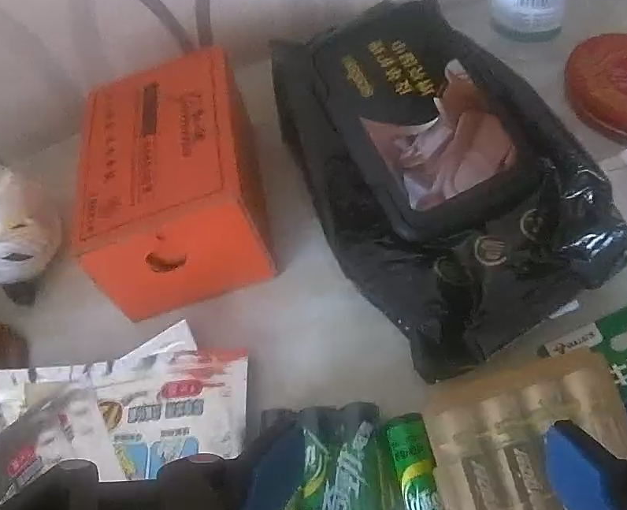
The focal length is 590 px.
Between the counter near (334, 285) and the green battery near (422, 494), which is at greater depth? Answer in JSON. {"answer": "counter"}
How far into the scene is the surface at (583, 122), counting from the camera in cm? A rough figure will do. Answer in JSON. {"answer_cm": 24}
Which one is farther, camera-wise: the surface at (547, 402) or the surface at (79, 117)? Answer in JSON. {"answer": "surface at (79, 117)"}
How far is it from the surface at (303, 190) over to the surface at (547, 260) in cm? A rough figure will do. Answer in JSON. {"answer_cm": 10}
